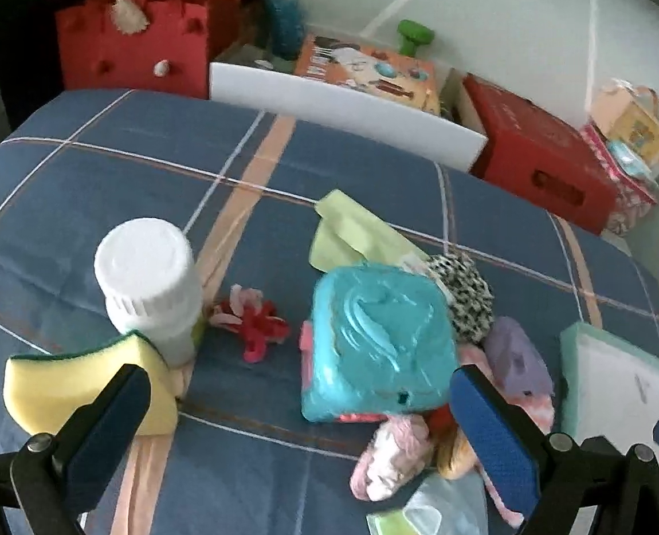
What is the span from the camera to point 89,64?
0.402m

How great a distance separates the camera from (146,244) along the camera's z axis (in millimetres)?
157

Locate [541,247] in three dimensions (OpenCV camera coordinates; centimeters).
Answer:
(27.5, -2.5, 39.6)

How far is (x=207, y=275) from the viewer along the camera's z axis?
10.32 inches

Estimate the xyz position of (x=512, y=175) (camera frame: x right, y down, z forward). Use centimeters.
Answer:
(31.4, -15.4, 52.8)

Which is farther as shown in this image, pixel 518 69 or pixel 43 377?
pixel 518 69

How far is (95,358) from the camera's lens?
14.6 centimetres

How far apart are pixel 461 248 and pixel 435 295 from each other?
17.3 cm

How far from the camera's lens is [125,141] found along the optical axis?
32.6cm

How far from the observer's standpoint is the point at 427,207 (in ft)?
1.230

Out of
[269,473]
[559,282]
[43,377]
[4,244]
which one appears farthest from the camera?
[559,282]

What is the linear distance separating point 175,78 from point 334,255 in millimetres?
382

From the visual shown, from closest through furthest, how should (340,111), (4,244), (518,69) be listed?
(4,244), (340,111), (518,69)

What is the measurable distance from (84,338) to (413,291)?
0.747 ft

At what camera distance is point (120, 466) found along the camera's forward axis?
0.168 m

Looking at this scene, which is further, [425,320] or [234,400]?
[234,400]

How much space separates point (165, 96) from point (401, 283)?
40.8 centimetres

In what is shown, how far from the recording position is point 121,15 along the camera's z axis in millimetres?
348

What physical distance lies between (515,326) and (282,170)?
0.269m

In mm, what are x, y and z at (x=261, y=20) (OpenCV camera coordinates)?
(-121, -482, 552)

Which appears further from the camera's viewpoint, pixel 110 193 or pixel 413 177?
pixel 413 177

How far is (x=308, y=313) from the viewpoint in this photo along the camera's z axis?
266 mm

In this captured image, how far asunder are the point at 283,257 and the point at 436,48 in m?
0.623
